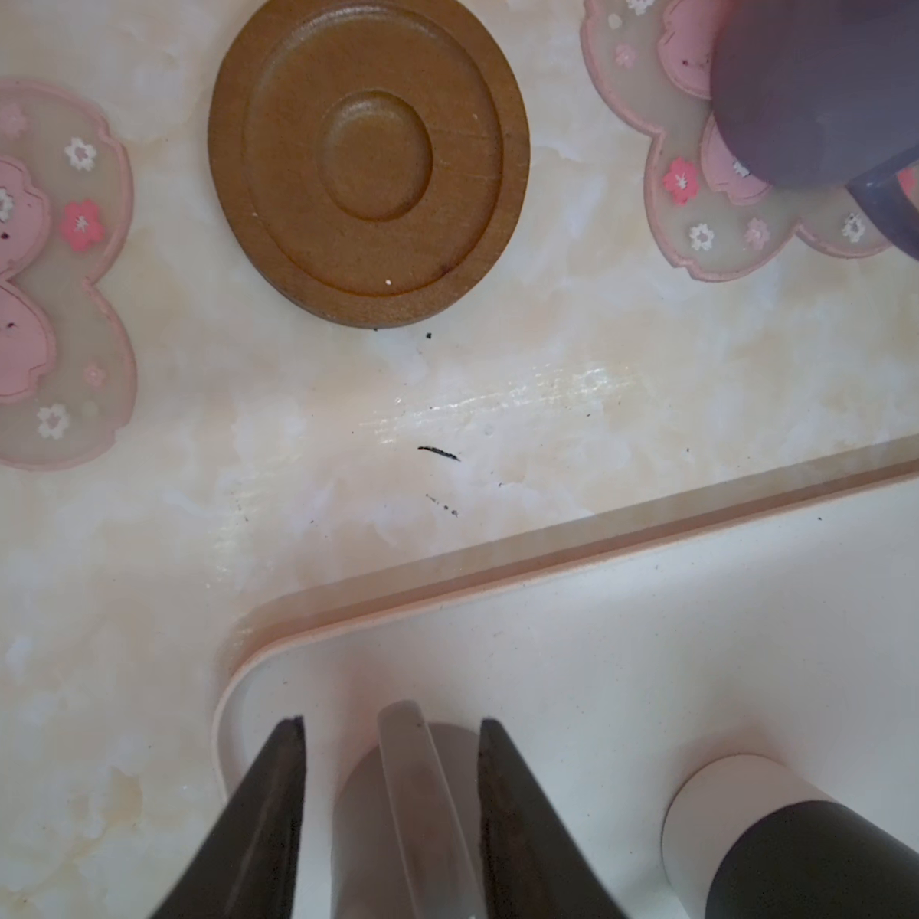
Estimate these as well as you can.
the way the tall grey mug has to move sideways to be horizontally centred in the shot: left.
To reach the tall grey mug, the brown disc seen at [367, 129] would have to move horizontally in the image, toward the right.
